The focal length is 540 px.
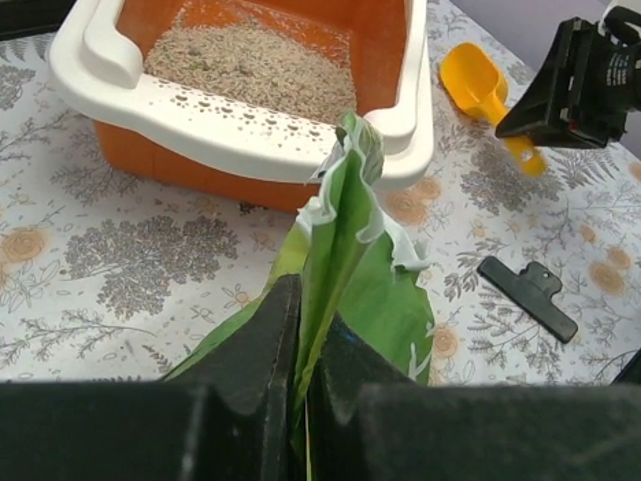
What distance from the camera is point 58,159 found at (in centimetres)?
44.0

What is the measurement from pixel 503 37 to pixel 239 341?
2.793ft

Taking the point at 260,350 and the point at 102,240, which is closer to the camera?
the point at 260,350

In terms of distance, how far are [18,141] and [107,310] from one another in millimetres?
177

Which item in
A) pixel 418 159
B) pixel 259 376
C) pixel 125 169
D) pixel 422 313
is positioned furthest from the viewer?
pixel 125 169

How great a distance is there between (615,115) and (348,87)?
266 millimetres

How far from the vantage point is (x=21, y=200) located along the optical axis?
40.8cm

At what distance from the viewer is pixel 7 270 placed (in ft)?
1.226

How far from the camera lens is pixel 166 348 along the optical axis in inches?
14.80

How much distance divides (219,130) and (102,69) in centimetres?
8.7

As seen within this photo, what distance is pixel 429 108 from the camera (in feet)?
1.440

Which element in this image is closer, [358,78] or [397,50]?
[397,50]

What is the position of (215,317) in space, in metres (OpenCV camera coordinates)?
(-0.078, 0.057, 0.400)

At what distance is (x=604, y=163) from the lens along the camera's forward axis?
0.674 metres

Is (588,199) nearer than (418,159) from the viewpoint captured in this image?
No

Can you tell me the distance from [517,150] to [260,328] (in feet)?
1.741

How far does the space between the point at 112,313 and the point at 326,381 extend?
33.6cm

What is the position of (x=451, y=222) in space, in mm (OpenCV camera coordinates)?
(128, -18, 531)

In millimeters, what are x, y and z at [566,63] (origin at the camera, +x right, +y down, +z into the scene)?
(222, -159, 483)

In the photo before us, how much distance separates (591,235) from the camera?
585mm

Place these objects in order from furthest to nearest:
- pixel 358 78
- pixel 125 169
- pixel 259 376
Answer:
pixel 358 78
pixel 125 169
pixel 259 376

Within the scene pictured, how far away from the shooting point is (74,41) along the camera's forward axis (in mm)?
352

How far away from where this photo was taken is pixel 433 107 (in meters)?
0.637
